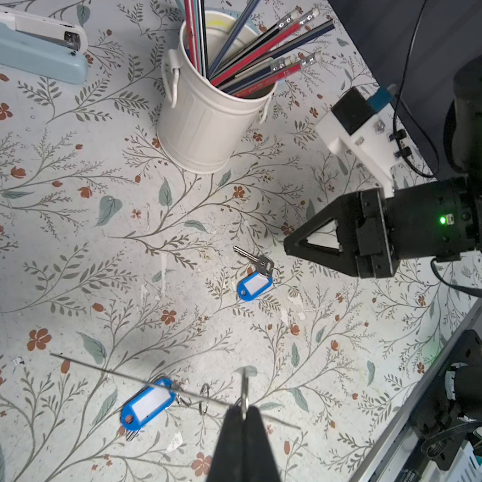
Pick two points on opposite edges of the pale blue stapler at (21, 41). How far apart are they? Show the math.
True size ~ 5.1 cm
Opposite edges: (15, 67), (29, 13)
Size in pixels = sqrt((29 - 15)**2 + (67 - 13)**2) = 56 px
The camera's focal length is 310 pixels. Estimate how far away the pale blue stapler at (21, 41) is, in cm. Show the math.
Depth = focal length * true size / size in pixels = 310 * 5.1 / 56 = 28.2 cm
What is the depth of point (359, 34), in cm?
64.2
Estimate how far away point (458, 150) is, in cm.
21.7
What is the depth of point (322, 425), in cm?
33.0
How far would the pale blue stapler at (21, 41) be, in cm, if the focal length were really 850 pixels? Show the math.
Depth = focal length * true size / size in pixels = 850 * 5.1 / 56 = 77.4 cm
